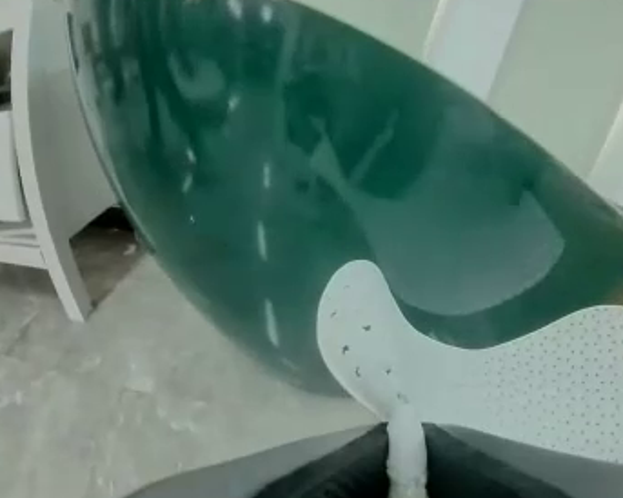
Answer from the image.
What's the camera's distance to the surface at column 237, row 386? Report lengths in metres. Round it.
The surface at column 237, row 386 sits about 0.56 metres away.
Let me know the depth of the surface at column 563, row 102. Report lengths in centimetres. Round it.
About 81 centimetres from the camera.
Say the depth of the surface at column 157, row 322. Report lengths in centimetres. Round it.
About 70 centimetres from the camera.
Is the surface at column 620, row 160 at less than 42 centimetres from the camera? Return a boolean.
False
